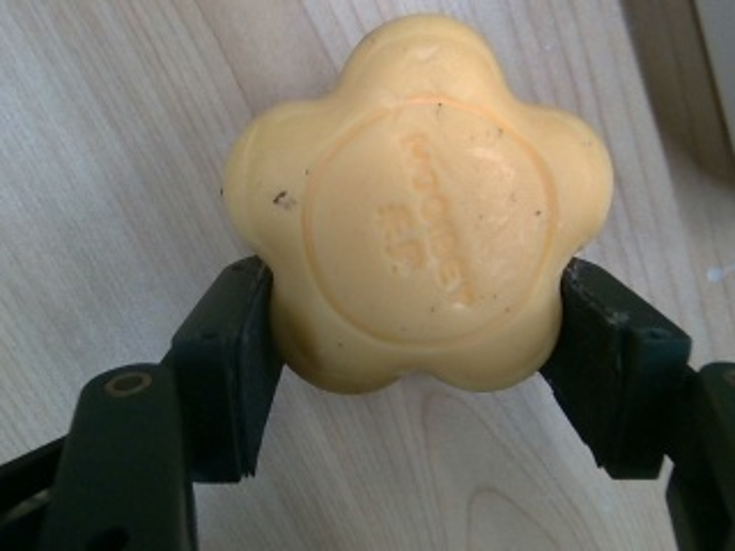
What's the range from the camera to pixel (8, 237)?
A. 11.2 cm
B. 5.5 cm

A.

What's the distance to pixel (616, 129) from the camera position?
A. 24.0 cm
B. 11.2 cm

B.

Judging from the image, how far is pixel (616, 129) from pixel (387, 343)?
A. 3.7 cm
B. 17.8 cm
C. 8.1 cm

C.

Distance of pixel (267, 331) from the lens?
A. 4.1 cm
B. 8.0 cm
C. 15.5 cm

B.

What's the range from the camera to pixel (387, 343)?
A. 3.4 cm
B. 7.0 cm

B.

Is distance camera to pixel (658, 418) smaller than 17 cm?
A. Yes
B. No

A.

